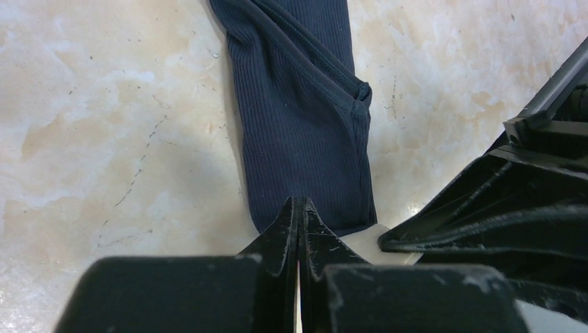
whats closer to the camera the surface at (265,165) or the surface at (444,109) The surface at (265,165).
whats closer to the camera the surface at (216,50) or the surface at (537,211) The surface at (537,211).
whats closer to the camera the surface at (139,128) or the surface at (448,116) The surface at (139,128).
